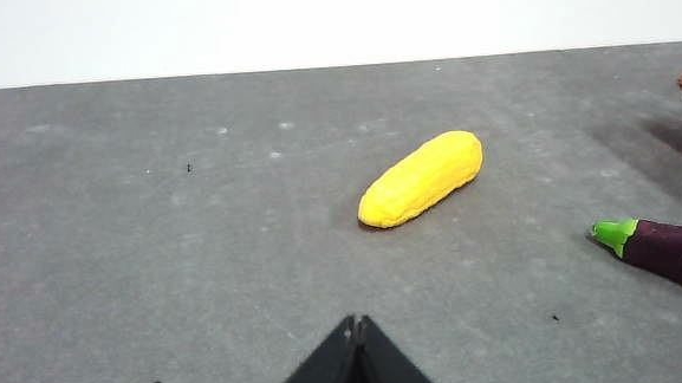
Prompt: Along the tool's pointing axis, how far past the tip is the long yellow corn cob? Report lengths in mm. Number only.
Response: 256

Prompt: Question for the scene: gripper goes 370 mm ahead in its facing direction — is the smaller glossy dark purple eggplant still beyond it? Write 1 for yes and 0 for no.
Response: 0

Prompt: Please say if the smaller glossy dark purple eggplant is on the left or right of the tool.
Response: right

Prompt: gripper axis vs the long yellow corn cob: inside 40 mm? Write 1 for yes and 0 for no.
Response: 0

